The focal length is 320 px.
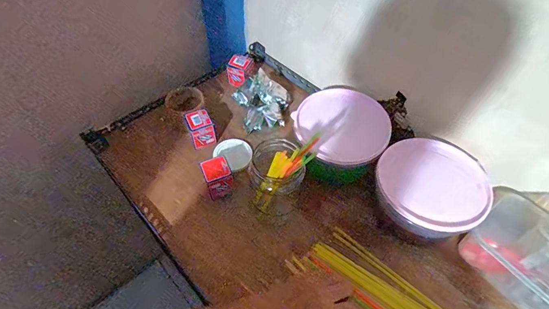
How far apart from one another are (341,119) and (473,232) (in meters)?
0.319

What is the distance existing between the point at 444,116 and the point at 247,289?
0.498m

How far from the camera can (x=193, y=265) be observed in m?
0.598

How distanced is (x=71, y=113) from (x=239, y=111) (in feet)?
1.184

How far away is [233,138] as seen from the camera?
0.739 meters

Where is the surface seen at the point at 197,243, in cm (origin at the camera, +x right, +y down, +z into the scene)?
(-14.7, 17.0, 61.2)

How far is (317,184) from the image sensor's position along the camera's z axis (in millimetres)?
618

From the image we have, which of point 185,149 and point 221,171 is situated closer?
point 221,171

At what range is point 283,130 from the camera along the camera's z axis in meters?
0.763

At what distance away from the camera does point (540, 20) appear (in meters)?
0.441

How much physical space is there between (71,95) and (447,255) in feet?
2.532

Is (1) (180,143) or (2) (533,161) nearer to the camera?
(2) (533,161)

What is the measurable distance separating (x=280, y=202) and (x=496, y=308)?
412mm

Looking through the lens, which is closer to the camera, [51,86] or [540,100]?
[540,100]

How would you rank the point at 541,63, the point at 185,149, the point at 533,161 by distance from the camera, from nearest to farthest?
the point at 541,63 → the point at 533,161 → the point at 185,149

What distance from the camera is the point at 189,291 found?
0.584 metres

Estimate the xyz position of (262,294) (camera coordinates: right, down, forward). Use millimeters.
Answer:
(-20, 247, 565)

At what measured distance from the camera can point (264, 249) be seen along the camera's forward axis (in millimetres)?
599

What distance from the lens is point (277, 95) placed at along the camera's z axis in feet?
2.560

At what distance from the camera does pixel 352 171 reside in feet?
2.009

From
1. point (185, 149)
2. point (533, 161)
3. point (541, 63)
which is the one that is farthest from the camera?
point (185, 149)

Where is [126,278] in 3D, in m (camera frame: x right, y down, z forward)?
(-0.265, 0.222, 0.574)

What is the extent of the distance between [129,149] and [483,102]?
28.10 inches
